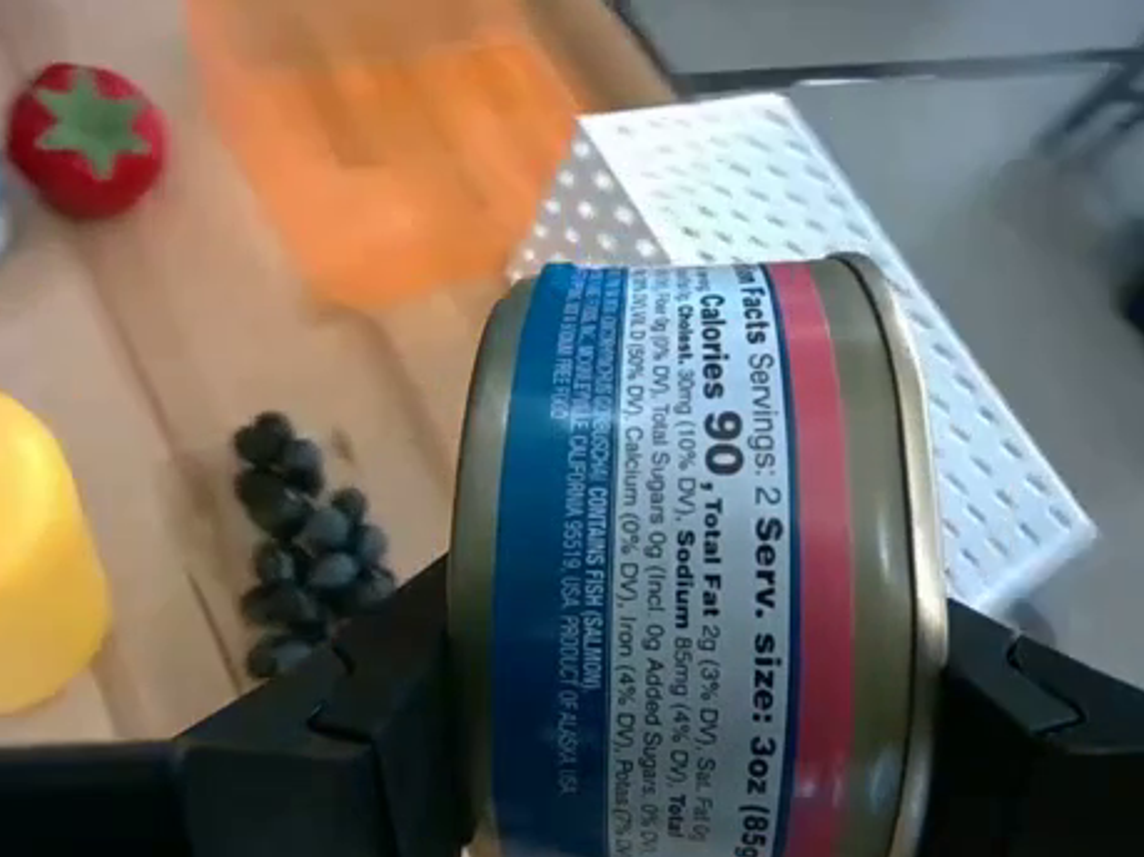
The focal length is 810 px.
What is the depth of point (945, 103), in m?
2.615
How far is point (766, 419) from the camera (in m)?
0.076
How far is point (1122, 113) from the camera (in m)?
2.909
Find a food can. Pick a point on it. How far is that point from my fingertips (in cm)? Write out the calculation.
Where the fingertips would meet: at (665, 580), depth ~ 10.9 cm
Food can: at (699, 609), depth ~ 7.2 cm
Ahead = object depth - fingertip depth = 7.2 - 10.9 = -3.7 cm
Right of the fingertips ~ -0.1 cm
Down from the fingertips ~ -0.4 cm
Distance = sqrt(ahead**2 + right**2 + down**2) = sqrt((-3.7)**2 + (-0.1)**2 + (-0.4)**2) = 3.7 cm
